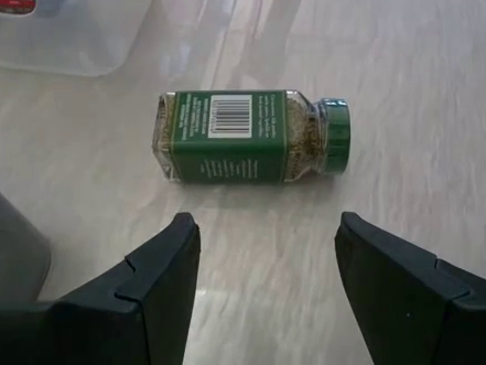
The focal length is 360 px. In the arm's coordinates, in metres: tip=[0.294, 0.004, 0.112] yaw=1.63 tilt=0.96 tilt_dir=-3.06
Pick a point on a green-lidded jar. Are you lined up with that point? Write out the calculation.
Green-lidded jar: pixel (252, 137)
Going straight down, the gripper lands at: (257, 311)
Error right in the image ≈ -0.001 m
Error up in the image ≈ 0.077 m
Image right, in the arm's axes = (cos(yaw), sin(yaw)) = (cos(1.63), sin(1.63)) = (-0.059, 0.998)
Image up, in the arm's axes = (-sin(yaw), cos(yaw)) = (-0.998, -0.059)
Move = error right * image right + error up * image up = -0.001 * (-0.059, 0.998) + 0.077 * (-0.998, -0.059) = (-0.077, -0.006) m
Goal = tip + move = (0.294, 0.004) + (-0.077, -0.006) = (0.217, -0.002) m
Distance to move = sqrt((-0.077)^2 + (-0.006)^2) = 0.077 m
Lined up (within 0.02 m)? 0.077 >= 0.02, so no
